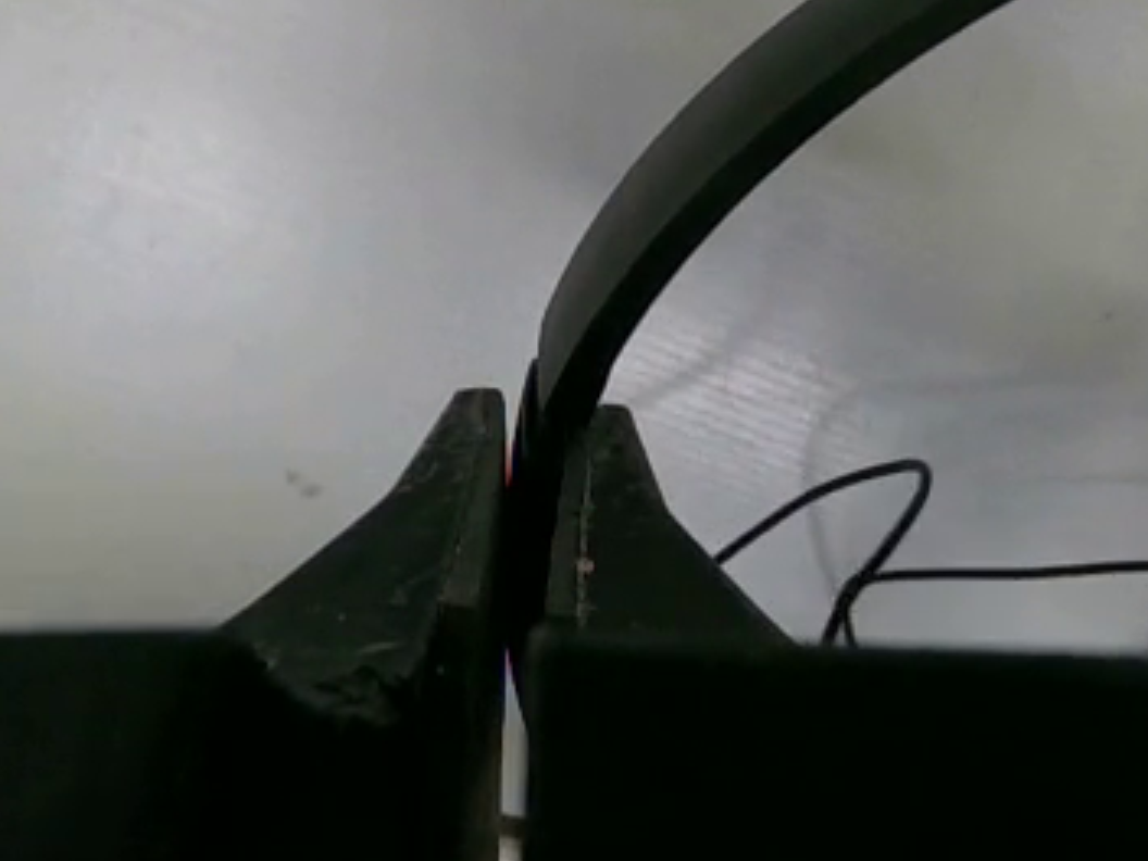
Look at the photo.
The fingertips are 0.129 m off the tabletop.
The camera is 0.258 m above the tabletop.
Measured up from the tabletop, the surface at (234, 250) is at 0.000 m.
